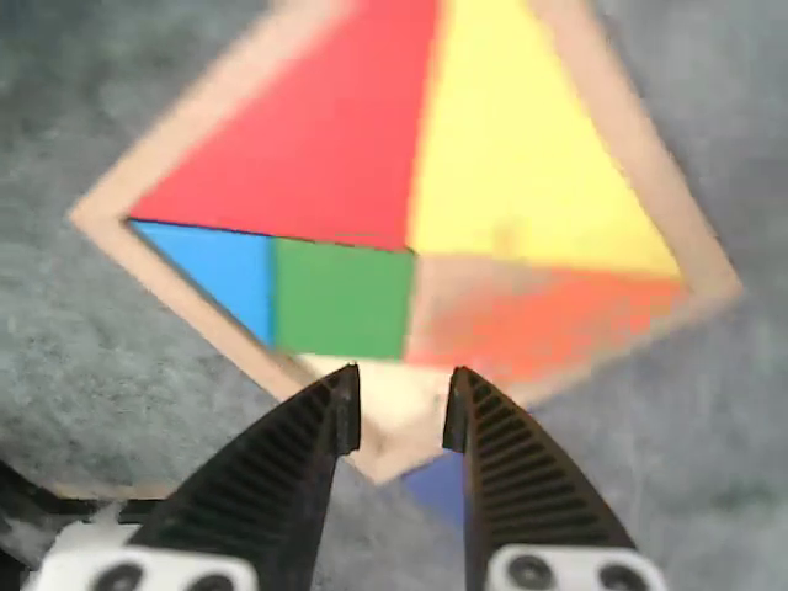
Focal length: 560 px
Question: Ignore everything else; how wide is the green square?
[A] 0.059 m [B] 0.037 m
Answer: B

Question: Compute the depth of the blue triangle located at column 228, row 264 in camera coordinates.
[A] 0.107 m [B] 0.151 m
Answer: B

